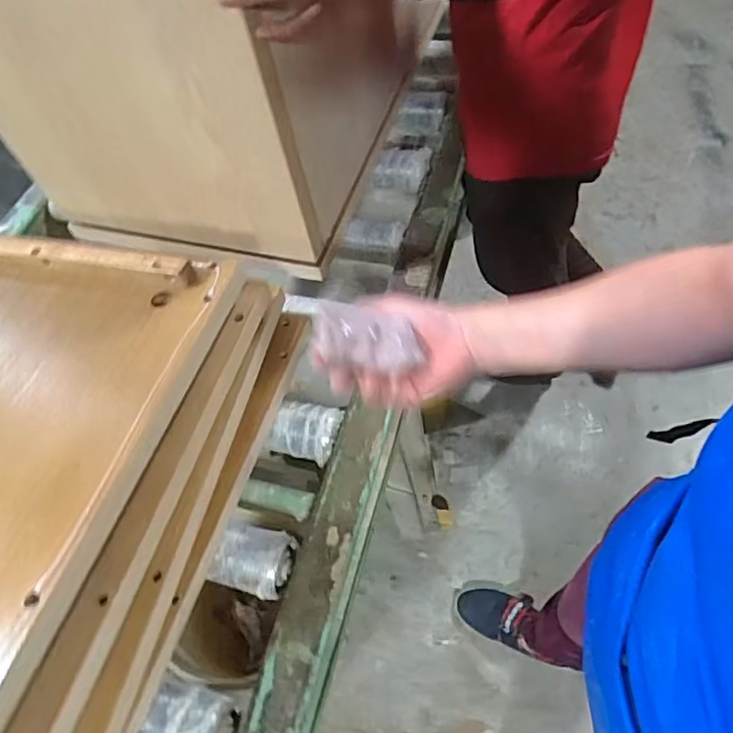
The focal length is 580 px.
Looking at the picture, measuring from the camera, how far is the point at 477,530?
4.280 feet

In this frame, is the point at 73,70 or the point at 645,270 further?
the point at 73,70

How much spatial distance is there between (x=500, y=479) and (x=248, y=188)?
0.960 m

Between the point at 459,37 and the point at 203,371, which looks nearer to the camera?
the point at 203,371

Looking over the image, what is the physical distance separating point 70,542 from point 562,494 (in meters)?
1.139

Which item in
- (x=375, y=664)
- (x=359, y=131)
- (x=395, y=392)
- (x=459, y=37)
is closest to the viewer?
(x=395, y=392)

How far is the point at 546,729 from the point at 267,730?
809 mm

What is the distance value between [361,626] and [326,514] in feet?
2.383

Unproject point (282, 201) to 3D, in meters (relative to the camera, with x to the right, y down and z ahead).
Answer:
(-0.094, -0.186, 0.638)

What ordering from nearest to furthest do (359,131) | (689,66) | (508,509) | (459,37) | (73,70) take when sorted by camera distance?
(73,70), (459,37), (359,131), (508,509), (689,66)

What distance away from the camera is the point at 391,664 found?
1195 mm

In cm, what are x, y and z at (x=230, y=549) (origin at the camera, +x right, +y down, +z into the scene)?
(-13.8, 18.4, 59.7)

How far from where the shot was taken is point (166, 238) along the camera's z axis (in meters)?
0.770

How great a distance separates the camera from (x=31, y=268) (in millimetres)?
559

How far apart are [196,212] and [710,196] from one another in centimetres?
165.3

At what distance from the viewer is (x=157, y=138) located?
24.09 inches

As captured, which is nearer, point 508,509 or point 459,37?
point 459,37

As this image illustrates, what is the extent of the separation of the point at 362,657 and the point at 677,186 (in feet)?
5.287

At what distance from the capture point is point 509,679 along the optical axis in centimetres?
116.0

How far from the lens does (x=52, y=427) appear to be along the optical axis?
50.0 centimetres

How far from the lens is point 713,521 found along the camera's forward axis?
273 millimetres

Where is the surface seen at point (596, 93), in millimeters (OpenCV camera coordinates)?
(301, -359, 743)

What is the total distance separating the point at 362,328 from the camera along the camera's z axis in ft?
1.536
